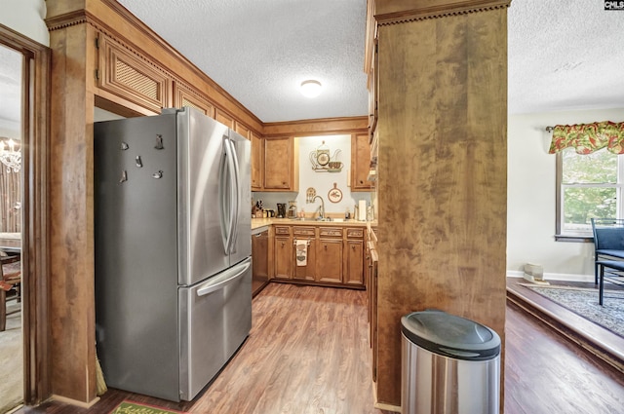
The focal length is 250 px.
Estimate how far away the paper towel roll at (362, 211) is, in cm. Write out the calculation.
Endpoints: (362, 199), (362, 221)
Real span: about 35.1 cm
Apparent span = 221 - 199 = 22 px
Distance from the camera = focal length * real span / apparent span = 250 * 35.1 / 22 = 398.9 cm
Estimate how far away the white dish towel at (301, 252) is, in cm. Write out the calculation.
Endpoints: (301, 239), (301, 266)
Real span: about 40.5 cm
Apparent span = 266 - 239 = 27 px
Distance from the camera = focal length * real span / apparent span = 250 * 40.5 / 27 = 375.0 cm
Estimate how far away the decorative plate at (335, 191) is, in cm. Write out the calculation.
Endpoints: (335, 182), (335, 203)
Real span: about 37.2 cm
Apparent span = 203 - 182 = 21 px
Distance from the camera = focal length * real span / apparent span = 250 * 37.2 / 21 = 442.9 cm
